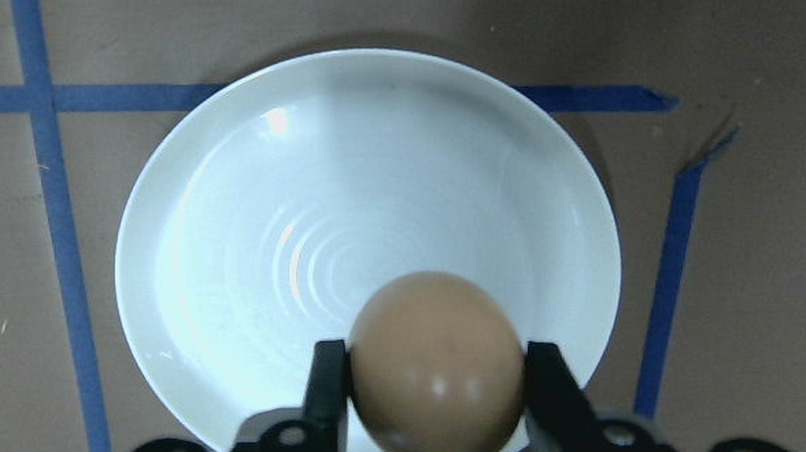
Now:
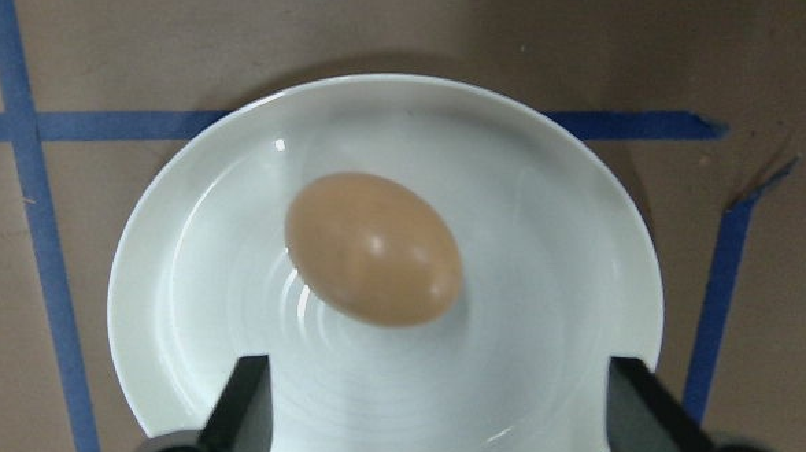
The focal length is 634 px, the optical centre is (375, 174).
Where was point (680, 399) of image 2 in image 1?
[640, 355]
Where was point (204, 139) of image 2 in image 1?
[207, 107]
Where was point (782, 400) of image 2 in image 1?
[733, 356]
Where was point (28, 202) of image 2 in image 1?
[42, 168]
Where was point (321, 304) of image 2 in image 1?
[311, 263]
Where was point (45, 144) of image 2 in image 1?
[60, 114]
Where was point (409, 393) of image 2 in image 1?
hidden
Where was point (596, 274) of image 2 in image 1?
[561, 234]
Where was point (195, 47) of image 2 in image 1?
[199, 26]
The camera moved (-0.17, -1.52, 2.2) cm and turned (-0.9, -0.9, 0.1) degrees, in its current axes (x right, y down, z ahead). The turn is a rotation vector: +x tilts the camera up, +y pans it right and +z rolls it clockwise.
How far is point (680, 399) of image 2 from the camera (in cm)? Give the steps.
In image 1: (640, 355)
Lens distortion: small
Corrected for the turn = (640, 355) rotated by (0.9, 0.9, -0.1) degrees = (651, 345)
Shift in y = 345 - 399 = -54 px
Pixels from centre = 345 - 174 = 171 px
Depth = (focal length * move down - pixels from centre * move ahead) / shift = (634 * (-1.52) - 171 * 2.2) / (-54) = (-963.68 - 376.2) / (-54) = -1339.88 / (-54) = 24.8 cm
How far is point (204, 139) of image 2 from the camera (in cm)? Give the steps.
In image 1: (207, 107)
Lens distortion: small
Corrected for the turn = (207, 107) rotated by (0.9, 0.9, -0.1) degrees = (217, 97)
Shift in y = 97 - 139 = -42 px
Pixels from centre = 97 - 174 = -77 px
Depth = (focal length * move down - pixels from centre * move ahead) / shift = (634 * (-1.52) - (-77) * 2.2) / (-42) = (-963.68 - (-169.4)) / (-42) = -794.28 / (-42) = 18.9 cm
